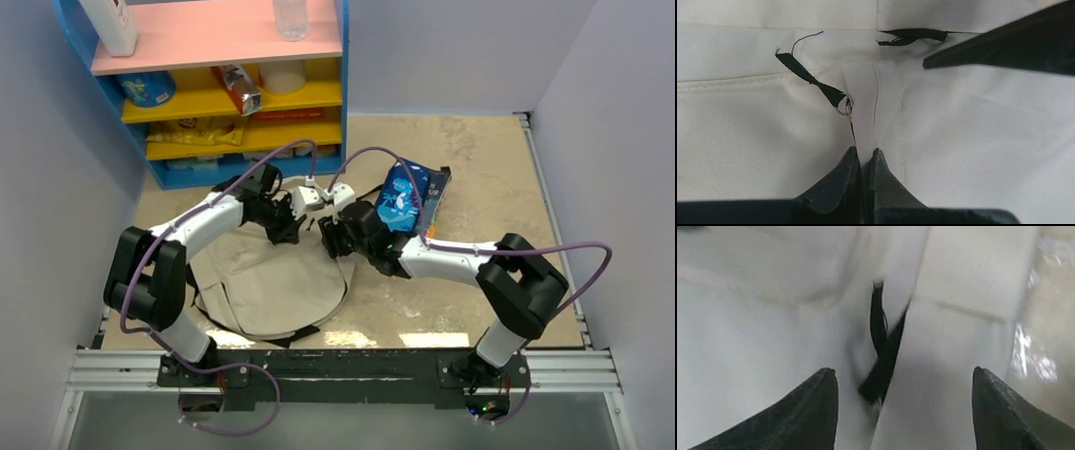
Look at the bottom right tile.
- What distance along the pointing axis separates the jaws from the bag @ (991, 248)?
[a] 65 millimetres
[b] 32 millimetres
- [a] 65 millimetres
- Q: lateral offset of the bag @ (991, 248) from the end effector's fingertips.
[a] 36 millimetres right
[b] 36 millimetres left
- [a] 36 millimetres right
